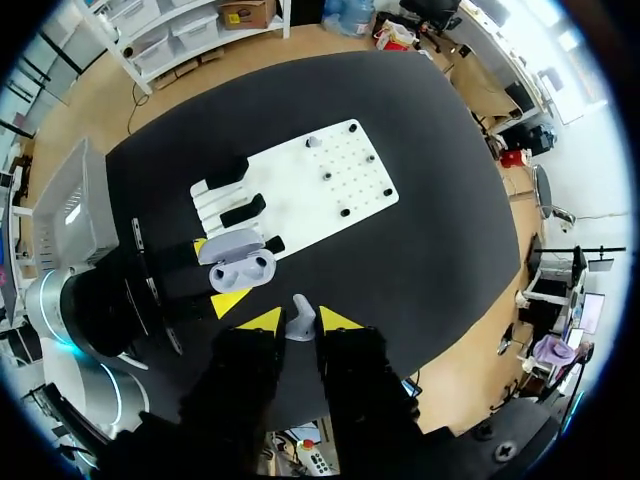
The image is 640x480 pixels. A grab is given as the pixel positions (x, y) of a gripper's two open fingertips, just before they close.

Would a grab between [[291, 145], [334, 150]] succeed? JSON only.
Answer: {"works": true}

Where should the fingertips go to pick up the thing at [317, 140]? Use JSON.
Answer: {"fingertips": [[301, 161], [321, 136]]}

